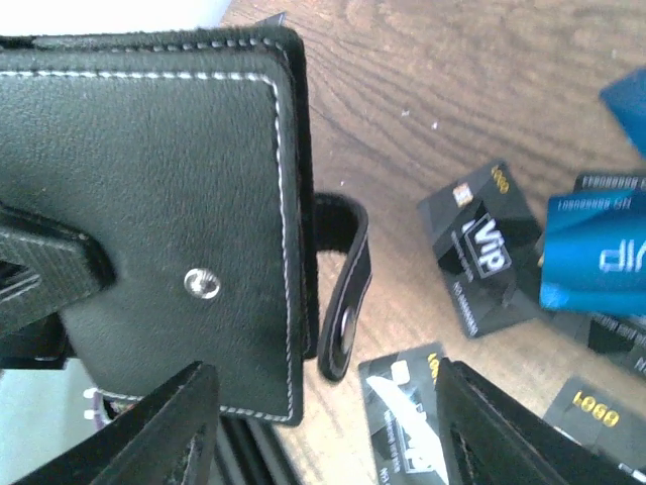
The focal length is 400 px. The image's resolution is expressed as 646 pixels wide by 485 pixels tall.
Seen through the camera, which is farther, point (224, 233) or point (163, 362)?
point (163, 362)

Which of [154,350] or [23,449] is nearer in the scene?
[154,350]

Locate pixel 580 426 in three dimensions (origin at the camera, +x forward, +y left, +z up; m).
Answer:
(0.158, -0.105, -0.075)

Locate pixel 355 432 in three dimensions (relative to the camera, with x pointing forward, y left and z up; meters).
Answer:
(0.222, -0.020, -0.108)

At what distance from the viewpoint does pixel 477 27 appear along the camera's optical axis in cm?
24.2

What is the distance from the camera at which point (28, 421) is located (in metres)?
0.539

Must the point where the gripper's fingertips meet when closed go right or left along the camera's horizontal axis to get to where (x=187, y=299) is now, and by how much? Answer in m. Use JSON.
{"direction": "left", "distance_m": 0.036}

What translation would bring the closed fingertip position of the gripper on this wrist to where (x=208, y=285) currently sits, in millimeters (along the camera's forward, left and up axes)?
(1, 29, 24)

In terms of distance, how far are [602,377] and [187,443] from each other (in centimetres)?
16.8

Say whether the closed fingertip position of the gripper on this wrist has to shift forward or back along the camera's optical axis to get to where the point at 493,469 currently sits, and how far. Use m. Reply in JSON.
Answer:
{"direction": "back", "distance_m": 0.042}

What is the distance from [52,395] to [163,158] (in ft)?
1.907

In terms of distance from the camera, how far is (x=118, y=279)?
0.101 meters

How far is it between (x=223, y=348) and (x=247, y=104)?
66mm

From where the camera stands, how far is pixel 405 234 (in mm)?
236

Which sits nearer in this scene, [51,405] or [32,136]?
[32,136]

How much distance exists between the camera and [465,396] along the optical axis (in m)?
0.073

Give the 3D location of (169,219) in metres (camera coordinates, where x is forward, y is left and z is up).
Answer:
(0.088, 0.034, 0.005)

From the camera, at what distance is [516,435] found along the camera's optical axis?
6.0cm

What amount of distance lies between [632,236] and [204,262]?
17.2 centimetres

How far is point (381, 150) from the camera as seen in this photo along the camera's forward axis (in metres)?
0.266

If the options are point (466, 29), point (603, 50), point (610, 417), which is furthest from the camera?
point (466, 29)

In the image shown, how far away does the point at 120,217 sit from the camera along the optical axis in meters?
0.090

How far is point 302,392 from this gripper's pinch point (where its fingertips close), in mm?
20

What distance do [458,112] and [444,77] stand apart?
1.20 inches

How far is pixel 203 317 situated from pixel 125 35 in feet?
0.217

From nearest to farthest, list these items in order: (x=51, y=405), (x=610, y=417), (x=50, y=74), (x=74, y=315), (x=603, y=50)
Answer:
(x=50, y=74) → (x=74, y=315) → (x=610, y=417) → (x=603, y=50) → (x=51, y=405)

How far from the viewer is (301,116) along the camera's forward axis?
7.8 centimetres
